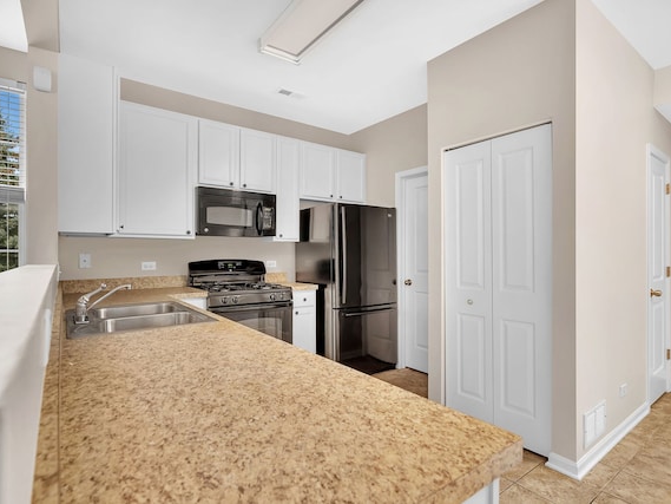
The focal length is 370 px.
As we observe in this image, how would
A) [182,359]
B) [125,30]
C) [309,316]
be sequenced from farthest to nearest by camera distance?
1. [309,316]
2. [125,30]
3. [182,359]

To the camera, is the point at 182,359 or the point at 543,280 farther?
the point at 543,280

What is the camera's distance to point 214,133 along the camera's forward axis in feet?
10.8

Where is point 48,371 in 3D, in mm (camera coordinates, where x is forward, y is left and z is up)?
(860, 668, -277)

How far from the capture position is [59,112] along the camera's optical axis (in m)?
2.42

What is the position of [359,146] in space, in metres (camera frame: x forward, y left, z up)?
(4.49, -0.28, 1.27)

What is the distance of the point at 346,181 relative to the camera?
4.20 metres

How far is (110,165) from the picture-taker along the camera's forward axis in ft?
8.65

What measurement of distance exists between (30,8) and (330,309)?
2.81m

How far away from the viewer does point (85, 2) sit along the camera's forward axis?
216 cm

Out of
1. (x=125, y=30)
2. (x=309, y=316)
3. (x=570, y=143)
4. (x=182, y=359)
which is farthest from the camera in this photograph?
(x=309, y=316)

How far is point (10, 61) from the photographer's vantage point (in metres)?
2.32

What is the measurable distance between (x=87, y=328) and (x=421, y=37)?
2619 mm

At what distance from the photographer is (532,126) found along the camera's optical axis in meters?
2.21

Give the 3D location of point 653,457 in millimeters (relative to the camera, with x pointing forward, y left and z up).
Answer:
(2211, -1882, -1213)

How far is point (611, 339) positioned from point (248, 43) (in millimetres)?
3091

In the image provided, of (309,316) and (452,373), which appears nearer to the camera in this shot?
(452,373)

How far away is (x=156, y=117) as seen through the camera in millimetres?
3002

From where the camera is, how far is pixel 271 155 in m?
3.64

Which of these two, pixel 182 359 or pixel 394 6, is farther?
pixel 394 6

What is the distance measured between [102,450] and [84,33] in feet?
9.37

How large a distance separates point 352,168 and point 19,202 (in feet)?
9.86

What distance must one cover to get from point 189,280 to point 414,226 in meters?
2.27
